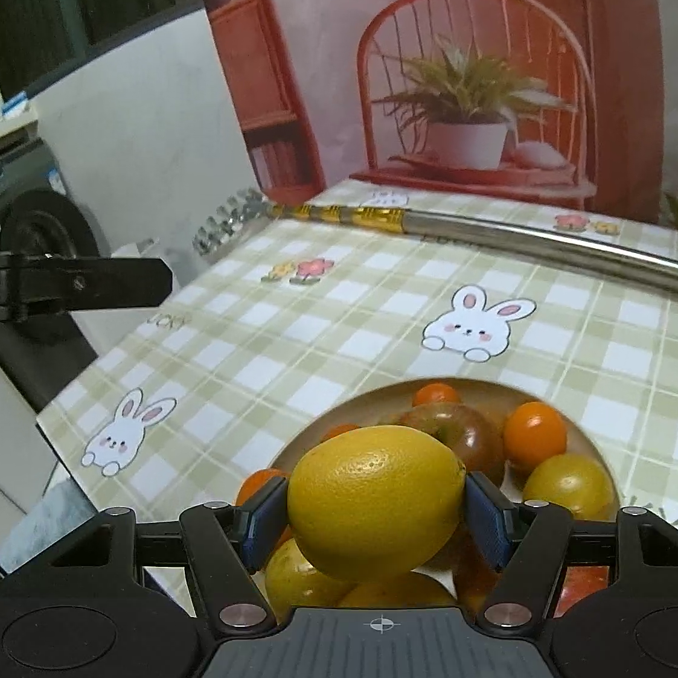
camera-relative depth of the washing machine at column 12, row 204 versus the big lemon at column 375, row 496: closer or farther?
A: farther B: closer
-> A
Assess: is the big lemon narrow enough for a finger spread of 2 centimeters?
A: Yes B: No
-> B
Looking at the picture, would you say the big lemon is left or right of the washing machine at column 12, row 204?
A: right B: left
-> A
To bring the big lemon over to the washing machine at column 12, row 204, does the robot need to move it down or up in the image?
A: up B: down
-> A
